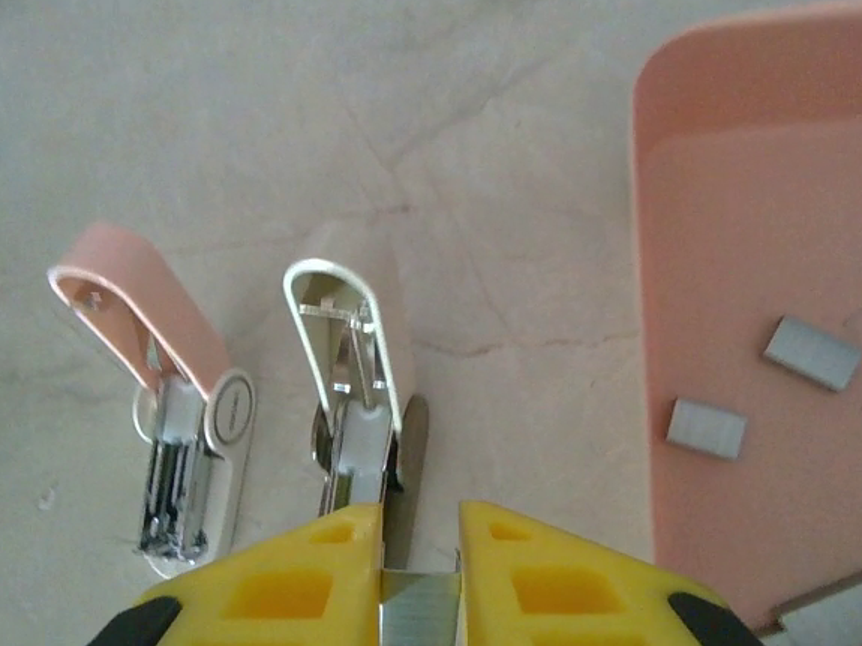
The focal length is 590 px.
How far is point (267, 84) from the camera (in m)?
0.220
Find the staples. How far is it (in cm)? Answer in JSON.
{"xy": [810, 352], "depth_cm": 15.6}
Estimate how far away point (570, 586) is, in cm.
7.0
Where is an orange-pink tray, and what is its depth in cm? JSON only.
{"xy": [747, 237], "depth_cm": 16.9}
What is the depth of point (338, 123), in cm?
20.9
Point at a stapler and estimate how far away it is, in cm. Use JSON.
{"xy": [164, 408], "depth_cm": 17.8}
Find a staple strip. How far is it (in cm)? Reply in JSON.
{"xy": [420, 619], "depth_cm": 9.6}
